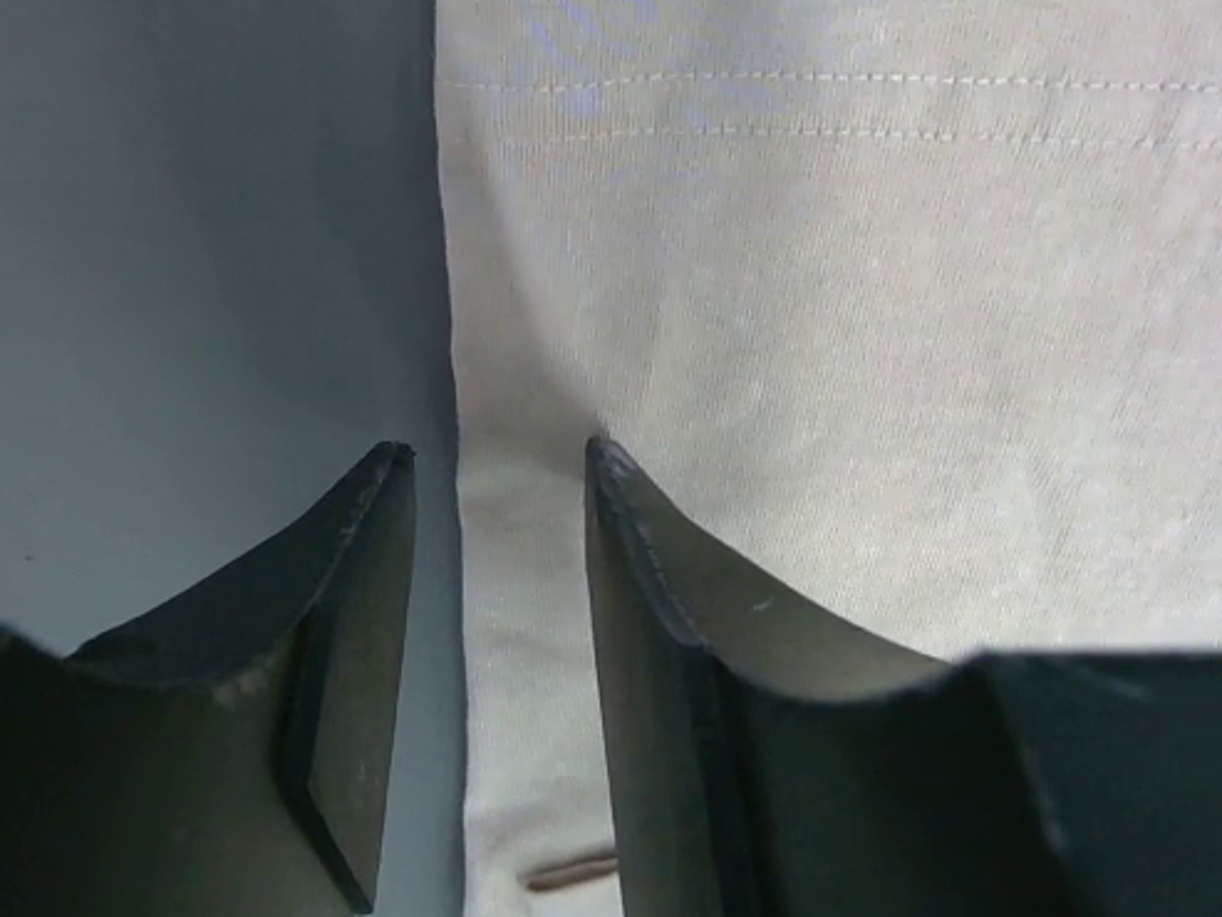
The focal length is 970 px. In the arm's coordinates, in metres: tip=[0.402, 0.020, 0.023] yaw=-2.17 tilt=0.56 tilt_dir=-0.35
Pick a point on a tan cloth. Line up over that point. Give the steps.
Tan cloth: at (886, 241)
Where the gripper would land: (498, 454)
Offset right in the image ≈ 0.054 m
Offset up in the image ≈ 0.036 m
Image right, in the arm's axes = (cos(yaw), sin(yaw)) = (cos(-2.17), sin(-2.17)) = (-0.564, -0.826)
Image up, in the arm's axes = (-sin(yaw), cos(yaw)) = (0.826, -0.564)
Move = offset right * image right + offset up * image up = 0.054 * (-0.564, -0.826) + 0.036 * (0.826, -0.564) = (-0.001, -0.065) m
New position = tip + move = (0.402, 0.020) + (-0.001, -0.065) = (0.401, -0.045) m
Length of the move = sqrt((-0.001)^2 + (-0.065)^2) = 0.065 m
Already lined up (within 0.02 m)? 0.065 >= 0.02, so no
